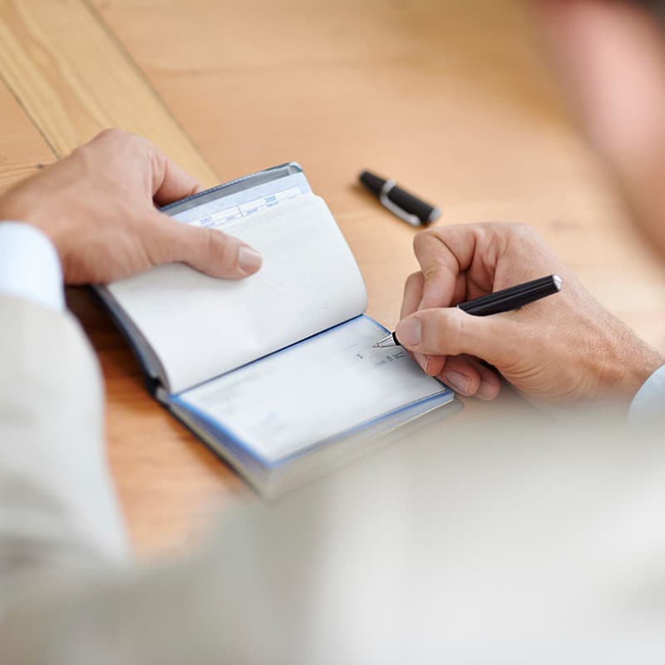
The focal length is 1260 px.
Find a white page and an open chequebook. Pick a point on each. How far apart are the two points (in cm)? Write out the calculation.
White page: at (312, 391), depth ≈ 76.1 cm
Open chequebook: at (272, 337), depth ≈ 77.9 cm
Gap in the image plane ≈ 4.1 cm
Depth gap = 77.9 - 76.1 = 1.8 cm
Distance = √(gap in the image plane² + depth gap²) = √(4.1² + 1.8²) = 4.5 cm
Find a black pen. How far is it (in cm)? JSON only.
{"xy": [499, 302], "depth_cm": 80.9}
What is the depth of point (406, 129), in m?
1.07
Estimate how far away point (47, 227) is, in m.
0.73
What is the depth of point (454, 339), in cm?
78.1
